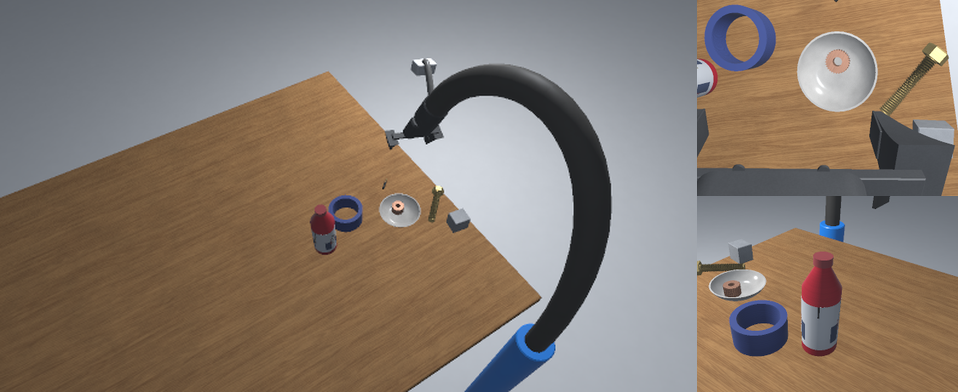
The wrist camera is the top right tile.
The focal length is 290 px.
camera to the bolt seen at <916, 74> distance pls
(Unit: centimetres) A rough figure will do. It's about 43 centimetres away.
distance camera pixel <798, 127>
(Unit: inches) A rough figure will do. 19 inches or so.
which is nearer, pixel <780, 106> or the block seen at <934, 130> The block seen at <934, 130> is closer to the camera.
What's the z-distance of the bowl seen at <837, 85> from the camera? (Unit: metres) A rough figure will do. Roughly 0.47 metres from the viewpoint.
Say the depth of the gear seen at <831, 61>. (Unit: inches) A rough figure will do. That's 17 inches.
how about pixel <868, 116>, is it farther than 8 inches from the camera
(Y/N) Y
